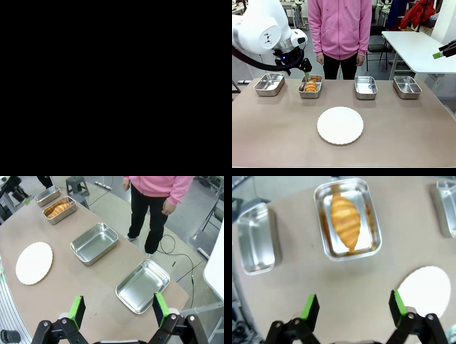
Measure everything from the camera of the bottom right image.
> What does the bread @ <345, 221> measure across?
Around 6.5 cm.
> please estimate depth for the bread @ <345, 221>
Around 27.5 cm.
